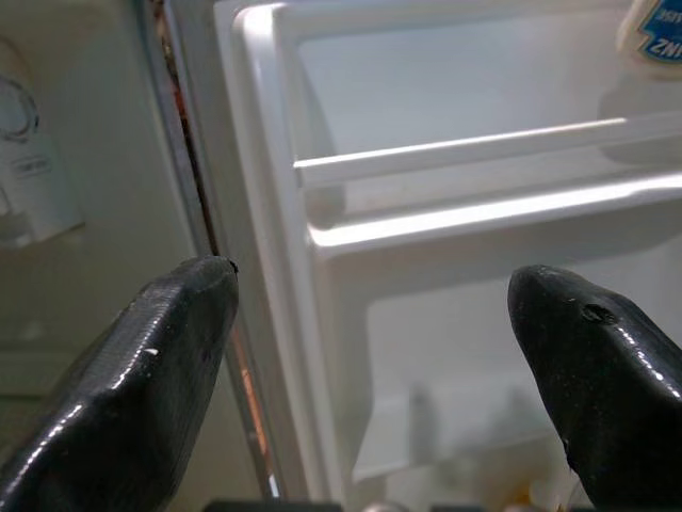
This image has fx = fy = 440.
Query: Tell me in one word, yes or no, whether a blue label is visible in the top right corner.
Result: Yes
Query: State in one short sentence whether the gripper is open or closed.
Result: The gripper is open.
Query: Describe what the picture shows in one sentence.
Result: Two black gripper fingers are in front of the white inside of what looks like a fridge door, with mostly empty shelves and part of a white container with a blue label at the top right.
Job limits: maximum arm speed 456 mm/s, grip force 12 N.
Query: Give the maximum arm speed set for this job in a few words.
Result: 456 mm/s
Query: depth from camera for the shelf rail @ (459,149)
Result: The camera's distance to the shelf rail @ (459,149) comes out to 0.248 m.
